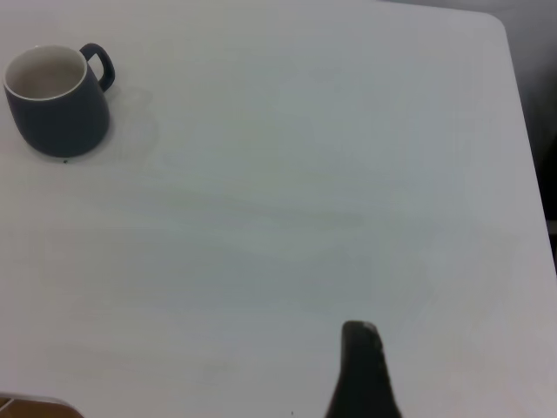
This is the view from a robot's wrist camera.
What's the camera depth reading for pixel column 104, row 117?
Answer:
approximately 22.9 in
Quick one: depth of pixel column 276, row 285?
Answer:
approximately 20.3 in
What is the Euclidean distance between pixel column 304, row 275 and pixel column 157, row 163?
Answer:
approximately 8.2 in
Could you estimate how far pixel column 392, row 121 is from the camera?
Answer:
approximately 24.8 in
How much distance lies between pixel column 104, row 117 and pixel column 276, row 285, point to point?
Answer:
approximately 10.4 in
What distance is pixel column 157, row 163 from the camera at?
Answer:
approximately 23.1 in
